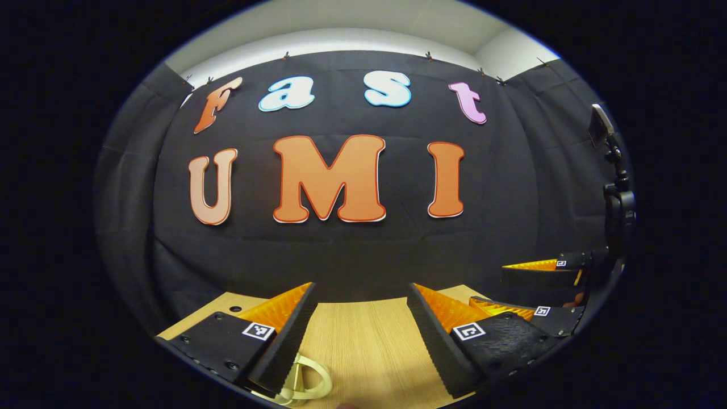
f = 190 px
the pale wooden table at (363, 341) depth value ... 0.477 m
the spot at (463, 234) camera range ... 0.710 m
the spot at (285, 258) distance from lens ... 0.659 m
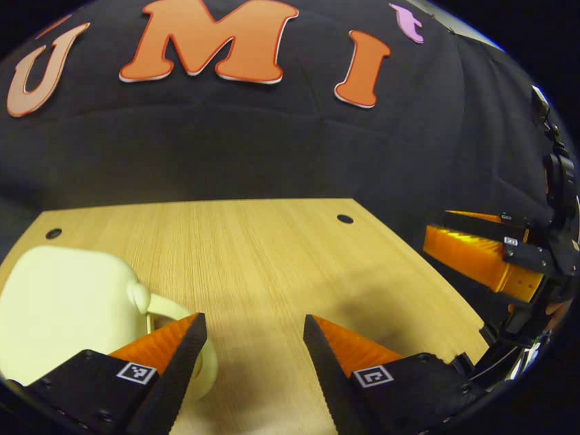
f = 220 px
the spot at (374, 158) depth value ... 0.727 m
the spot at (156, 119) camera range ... 0.431 m
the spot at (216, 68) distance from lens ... 0.390 m
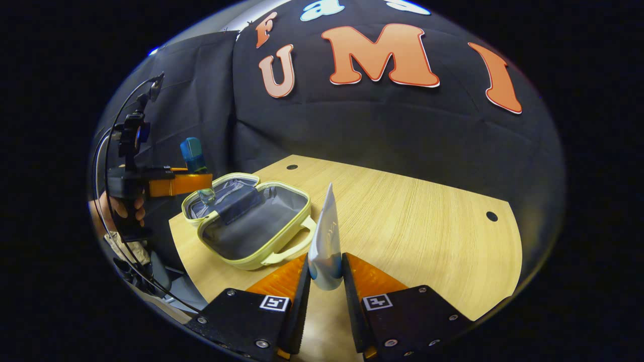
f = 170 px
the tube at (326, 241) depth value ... 0.117 m
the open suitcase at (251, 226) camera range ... 0.406 m
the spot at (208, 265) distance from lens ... 0.291 m
